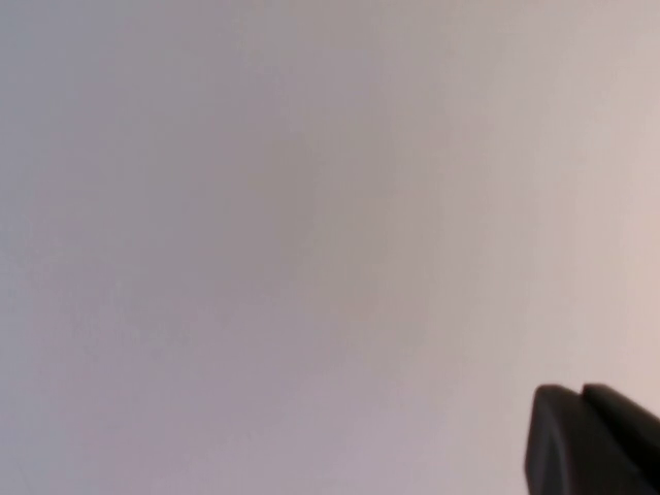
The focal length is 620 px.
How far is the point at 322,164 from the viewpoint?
33.8 centimetres

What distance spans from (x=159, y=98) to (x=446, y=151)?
0.511 feet

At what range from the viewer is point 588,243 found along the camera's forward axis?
0.344m

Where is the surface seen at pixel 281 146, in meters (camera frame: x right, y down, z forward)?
(-0.025, -0.062, 0.337)

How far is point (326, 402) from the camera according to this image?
1.139 ft

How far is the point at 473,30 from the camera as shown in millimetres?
334

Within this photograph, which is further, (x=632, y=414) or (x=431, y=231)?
(x=431, y=231)

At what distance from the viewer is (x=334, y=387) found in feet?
1.137

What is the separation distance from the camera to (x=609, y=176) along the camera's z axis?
34.2 cm

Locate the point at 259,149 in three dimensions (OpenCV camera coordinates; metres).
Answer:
(-0.037, -0.060, 0.337)

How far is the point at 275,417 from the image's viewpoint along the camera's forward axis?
34.7 centimetres

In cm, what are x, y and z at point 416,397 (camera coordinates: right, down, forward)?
(4.9, 7.6, 34.8)

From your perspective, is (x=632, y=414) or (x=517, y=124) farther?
(x=517, y=124)

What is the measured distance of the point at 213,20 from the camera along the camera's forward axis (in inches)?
13.03

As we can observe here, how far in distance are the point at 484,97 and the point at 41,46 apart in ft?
0.769

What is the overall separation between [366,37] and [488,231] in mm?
123

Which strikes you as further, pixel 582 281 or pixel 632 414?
pixel 582 281

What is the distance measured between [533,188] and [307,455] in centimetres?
19.2

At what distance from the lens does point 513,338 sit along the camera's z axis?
1.138 ft

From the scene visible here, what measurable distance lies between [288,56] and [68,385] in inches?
8.42

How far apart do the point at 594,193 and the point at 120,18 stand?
0.882ft
